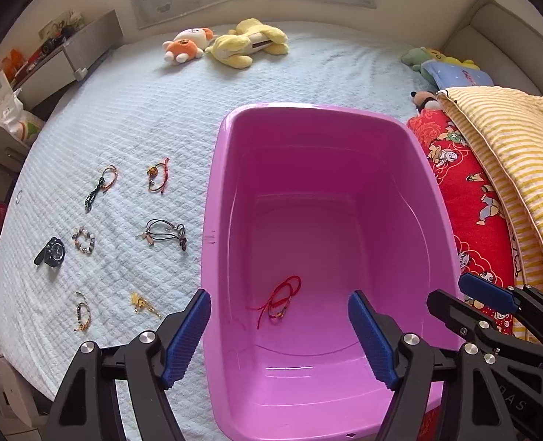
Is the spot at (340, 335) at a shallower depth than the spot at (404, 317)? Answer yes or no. no
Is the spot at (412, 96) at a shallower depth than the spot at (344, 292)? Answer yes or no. no
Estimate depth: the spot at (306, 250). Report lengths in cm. ~37.0 centimeters
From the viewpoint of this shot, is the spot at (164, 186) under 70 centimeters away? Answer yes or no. yes
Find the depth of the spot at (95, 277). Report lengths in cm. ~33.5 centimeters
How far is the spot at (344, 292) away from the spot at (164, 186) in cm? ~38.5 centimeters
